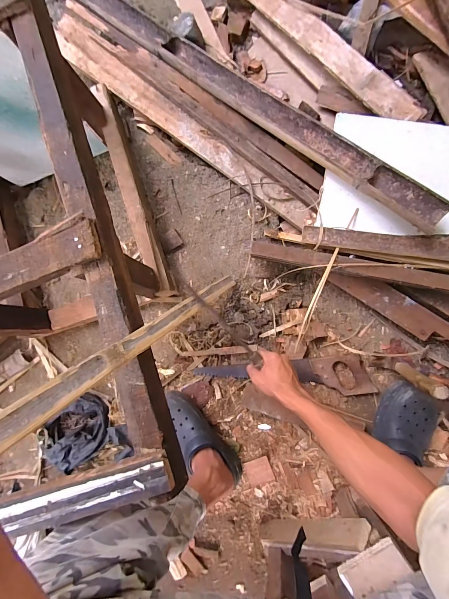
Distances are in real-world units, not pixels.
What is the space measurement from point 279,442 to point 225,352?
0.260m

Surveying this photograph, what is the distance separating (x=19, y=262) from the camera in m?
0.448

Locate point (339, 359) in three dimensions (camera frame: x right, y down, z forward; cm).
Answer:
(27.6, 14.5, 69.5)

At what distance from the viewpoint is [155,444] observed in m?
0.411

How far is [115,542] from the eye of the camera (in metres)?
0.393

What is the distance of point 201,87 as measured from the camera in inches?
28.14

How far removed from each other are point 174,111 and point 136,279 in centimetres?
45.8

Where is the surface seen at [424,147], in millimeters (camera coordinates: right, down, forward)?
(409, -308, 607)

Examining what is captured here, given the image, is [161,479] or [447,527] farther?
[161,479]

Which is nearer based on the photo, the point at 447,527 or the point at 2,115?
the point at 447,527

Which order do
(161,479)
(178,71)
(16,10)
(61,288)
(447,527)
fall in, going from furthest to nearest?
(61,288)
(178,71)
(16,10)
(161,479)
(447,527)

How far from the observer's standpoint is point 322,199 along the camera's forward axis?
671mm

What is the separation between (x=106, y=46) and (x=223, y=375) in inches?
35.23

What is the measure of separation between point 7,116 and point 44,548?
0.801 meters

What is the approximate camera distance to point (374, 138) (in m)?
0.633

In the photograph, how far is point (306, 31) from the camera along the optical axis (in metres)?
0.683

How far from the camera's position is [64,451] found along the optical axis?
0.755 m

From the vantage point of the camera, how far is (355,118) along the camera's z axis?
2.087ft

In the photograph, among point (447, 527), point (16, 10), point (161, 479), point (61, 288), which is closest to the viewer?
point (447, 527)

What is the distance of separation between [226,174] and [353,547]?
812 millimetres

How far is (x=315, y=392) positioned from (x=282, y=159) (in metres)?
0.568

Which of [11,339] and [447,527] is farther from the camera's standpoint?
[11,339]

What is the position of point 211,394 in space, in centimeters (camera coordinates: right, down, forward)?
(-3.3, 25.2, 77.2)
